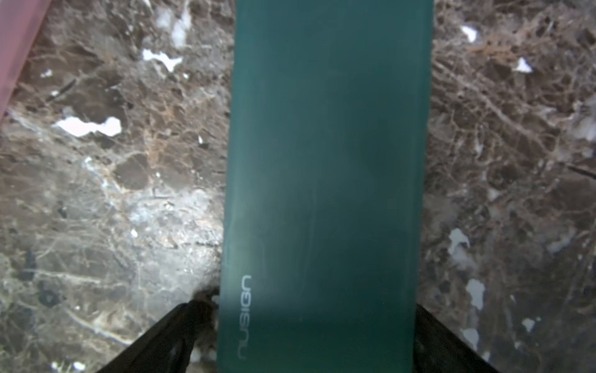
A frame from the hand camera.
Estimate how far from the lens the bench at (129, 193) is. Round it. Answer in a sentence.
The bench at (129, 193) appears at a camera distance of 0.10 m.
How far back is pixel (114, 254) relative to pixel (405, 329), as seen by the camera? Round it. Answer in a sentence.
Pixel (114, 254) is farther from the camera than pixel (405, 329) by 0.03 m.
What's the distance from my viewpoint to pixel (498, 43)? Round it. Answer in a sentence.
In this image, the depth of pixel (498, 43) is roughly 0.09 m.
